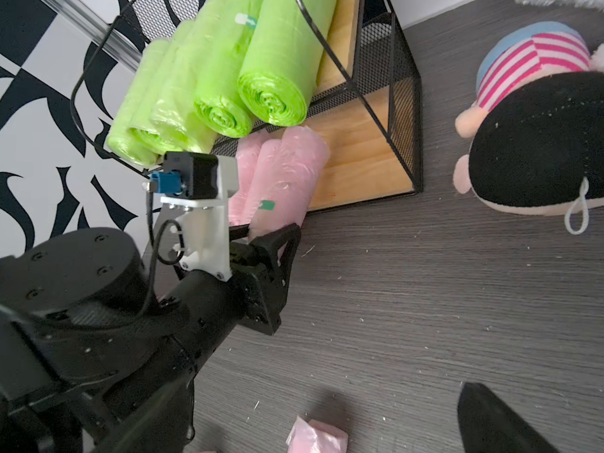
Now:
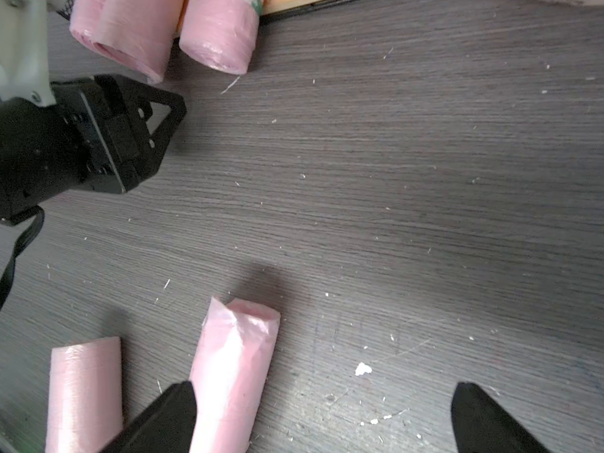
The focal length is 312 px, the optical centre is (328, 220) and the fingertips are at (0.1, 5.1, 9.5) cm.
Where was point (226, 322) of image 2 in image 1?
[309, 438]
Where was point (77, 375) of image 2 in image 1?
out of view
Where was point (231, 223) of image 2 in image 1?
[308, 355]
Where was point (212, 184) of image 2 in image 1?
[294, 323]
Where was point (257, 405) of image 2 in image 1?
out of view
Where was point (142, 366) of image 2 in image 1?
out of view
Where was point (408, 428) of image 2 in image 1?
out of view
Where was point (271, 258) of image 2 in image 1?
[339, 385]
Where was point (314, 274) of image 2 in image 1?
[373, 400]
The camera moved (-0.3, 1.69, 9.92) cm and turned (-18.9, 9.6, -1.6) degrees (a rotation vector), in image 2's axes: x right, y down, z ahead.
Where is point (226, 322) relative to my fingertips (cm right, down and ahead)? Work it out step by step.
In image 1: (309, 438)
Lens distortion: small
With the camera's turn undone = (309, 438) rotated by (18.9, -9.6, 1.6) degrees = (258, 312)
Shift in x = 258 - 226 = 32 px
Pixels from centre = 258 - 328 = -70 px
Depth = (focal length · move right - pixels from centre · move ahead) / shift = (312 · (-0.3) - (-70) · 9.92) / 32 = (-93.6 - (-694.4)) / 32 = 600.8 / 32 = 18.8 cm
Right of the camera ≈ -6.1 cm
Down from the camera ≈ 5.7 cm
Offset = (right, down, depth) - fingertips = (-6.1, 5.7, 18.8) - (0.1, 5.1, 9.5) = (-6.2, 0.6, 9.3) cm
Is that point where the fingertips would close? no
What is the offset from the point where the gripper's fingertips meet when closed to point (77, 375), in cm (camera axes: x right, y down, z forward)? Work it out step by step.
In image 1: out of view, so can't triangulate
Depth ≈ 25.0 cm
Right of the camera ≈ -20.1 cm
Down from the camera ≈ 11.6 cm
Offset = (right, down, depth) - fingertips = (-20.1, 11.6, 25.0) - (0.1, 5.1, 9.5) = (-20.2, 6.5, 15.5) cm
Is that point where the fingertips would close? no
